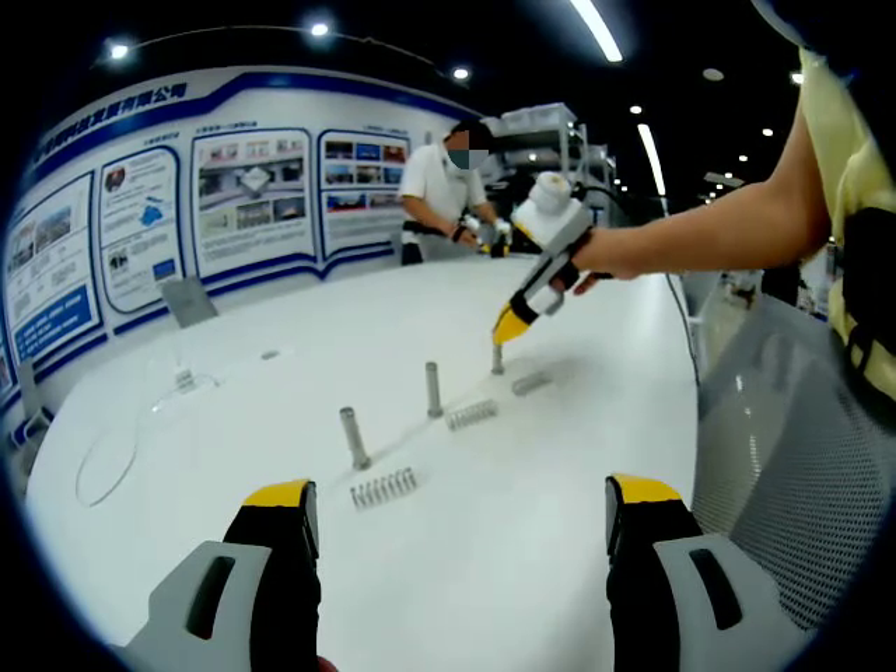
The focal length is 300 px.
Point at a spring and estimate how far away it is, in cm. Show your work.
Location: (480, 412)
Edge pixels: (447, 423), (496, 405)
Span in the image = √((496 − 447)² + (423 − 405)²) = 52 px
Real span ≈ 5.5 cm
Depth = focal length × real span / span in the image = 300 × 5.5 / 52 = 31.7 cm
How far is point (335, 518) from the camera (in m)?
0.18
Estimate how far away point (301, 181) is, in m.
1.80
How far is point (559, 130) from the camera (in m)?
1.76
